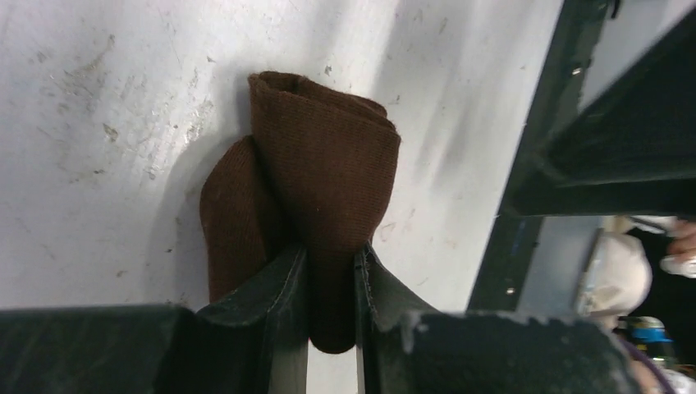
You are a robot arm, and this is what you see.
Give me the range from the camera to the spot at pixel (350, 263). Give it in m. about 0.107m
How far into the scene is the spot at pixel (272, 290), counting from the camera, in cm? about 8.7cm
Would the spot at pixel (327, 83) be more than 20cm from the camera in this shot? no
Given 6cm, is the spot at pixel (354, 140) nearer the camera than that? no
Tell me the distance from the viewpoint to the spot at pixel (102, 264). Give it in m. about 0.106m
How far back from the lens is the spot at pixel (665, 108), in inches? about 3.6in
